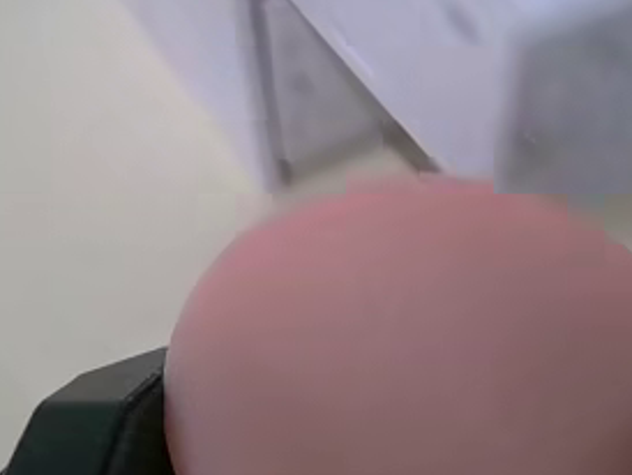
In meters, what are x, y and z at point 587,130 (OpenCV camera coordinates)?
(0.048, -0.019, 0.161)

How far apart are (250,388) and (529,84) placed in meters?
0.08

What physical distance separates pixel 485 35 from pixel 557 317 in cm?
6.3

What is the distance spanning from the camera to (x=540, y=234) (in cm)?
9.8

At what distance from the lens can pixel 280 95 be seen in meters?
0.25

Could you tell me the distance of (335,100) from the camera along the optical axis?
0.26m

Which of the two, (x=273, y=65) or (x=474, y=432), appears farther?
(x=273, y=65)

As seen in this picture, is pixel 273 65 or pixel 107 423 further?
pixel 273 65

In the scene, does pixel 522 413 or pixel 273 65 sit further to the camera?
pixel 273 65

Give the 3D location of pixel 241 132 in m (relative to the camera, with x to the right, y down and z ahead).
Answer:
(-0.021, -0.030, 0.262)

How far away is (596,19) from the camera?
140mm

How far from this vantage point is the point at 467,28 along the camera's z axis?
0.14 metres

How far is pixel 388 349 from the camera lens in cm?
8.7

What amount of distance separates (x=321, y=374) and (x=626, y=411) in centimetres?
2.9

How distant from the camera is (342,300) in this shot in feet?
0.30

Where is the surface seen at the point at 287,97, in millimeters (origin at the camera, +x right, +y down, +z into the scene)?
(-8, -38, 251)

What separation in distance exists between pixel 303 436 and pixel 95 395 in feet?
0.07

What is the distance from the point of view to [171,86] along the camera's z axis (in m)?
0.30

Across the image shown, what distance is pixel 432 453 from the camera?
8.0cm

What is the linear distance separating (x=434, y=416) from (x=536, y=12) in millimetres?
74
